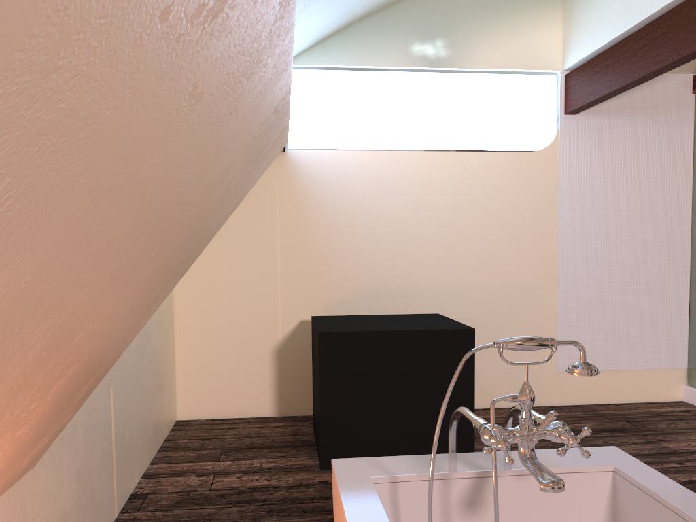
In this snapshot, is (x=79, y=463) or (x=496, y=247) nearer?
(x=79, y=463)

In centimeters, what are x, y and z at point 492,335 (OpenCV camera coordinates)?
(108, 38, 452)

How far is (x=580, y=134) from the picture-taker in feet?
14.8

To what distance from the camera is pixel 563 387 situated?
462 cm

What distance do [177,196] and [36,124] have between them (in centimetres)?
58

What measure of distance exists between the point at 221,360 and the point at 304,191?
4.43 feet

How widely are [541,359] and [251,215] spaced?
7.96ft

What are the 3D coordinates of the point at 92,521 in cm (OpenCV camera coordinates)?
(-103, 96, 244)

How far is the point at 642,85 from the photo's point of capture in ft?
14.9

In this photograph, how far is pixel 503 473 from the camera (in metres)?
1.53

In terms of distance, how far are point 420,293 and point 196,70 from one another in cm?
385

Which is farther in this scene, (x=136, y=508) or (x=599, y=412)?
(x=599, y=412)

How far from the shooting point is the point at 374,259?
14.4ft

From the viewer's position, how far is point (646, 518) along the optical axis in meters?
1.42

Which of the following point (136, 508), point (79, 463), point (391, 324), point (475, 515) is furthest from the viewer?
point (391, 324)

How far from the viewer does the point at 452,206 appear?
14.5 ft

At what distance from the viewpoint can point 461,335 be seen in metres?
3.34

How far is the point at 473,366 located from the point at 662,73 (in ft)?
6.56

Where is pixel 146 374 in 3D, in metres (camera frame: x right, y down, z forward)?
(-1.14, 0.51, 3.39)

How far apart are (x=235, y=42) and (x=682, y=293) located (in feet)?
15.8

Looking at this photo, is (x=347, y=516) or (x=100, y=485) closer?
(x=347, y=516)

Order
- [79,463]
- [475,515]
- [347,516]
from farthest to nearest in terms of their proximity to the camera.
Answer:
[79,463]
[475,515]
[347,516]

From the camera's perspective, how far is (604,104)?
4.52m
